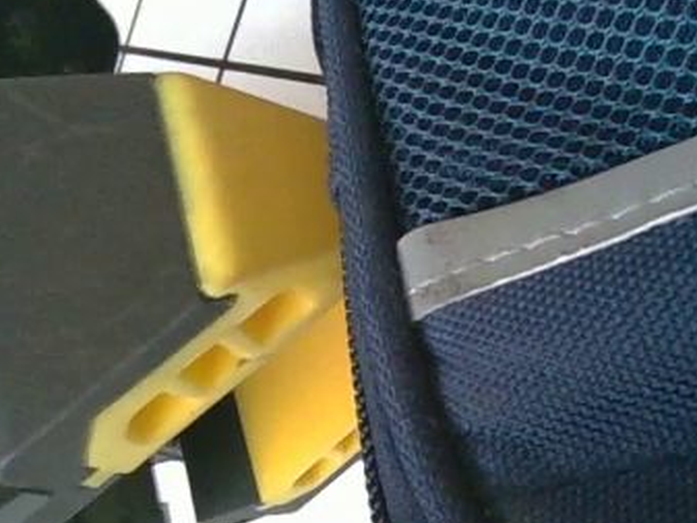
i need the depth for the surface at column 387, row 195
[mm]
88 millimeters
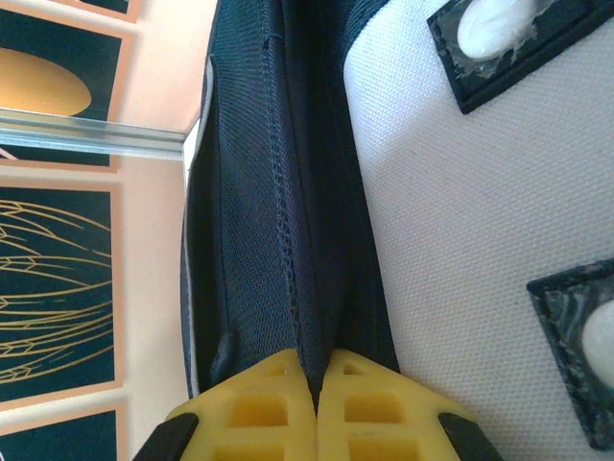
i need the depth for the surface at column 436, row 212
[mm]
79 millimeters
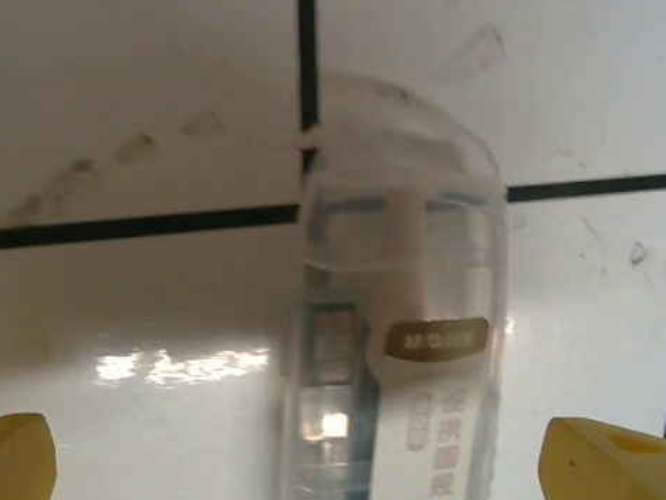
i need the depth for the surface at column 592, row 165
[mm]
131 millimeters
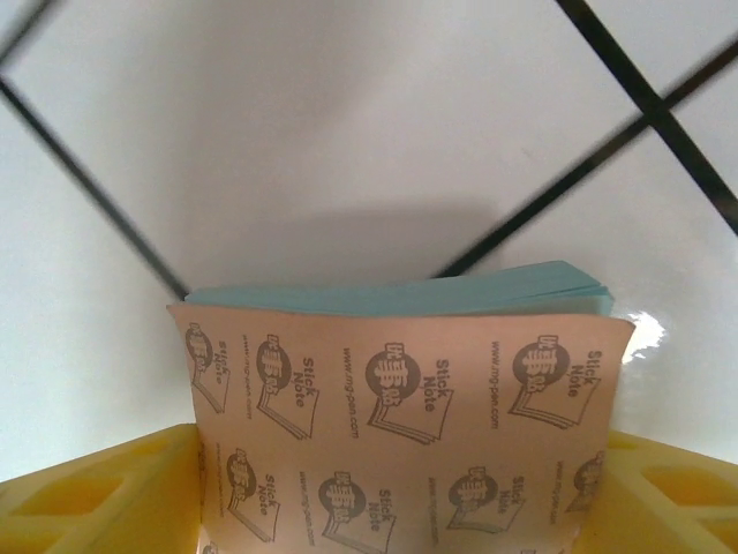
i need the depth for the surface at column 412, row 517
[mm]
81 millimeters
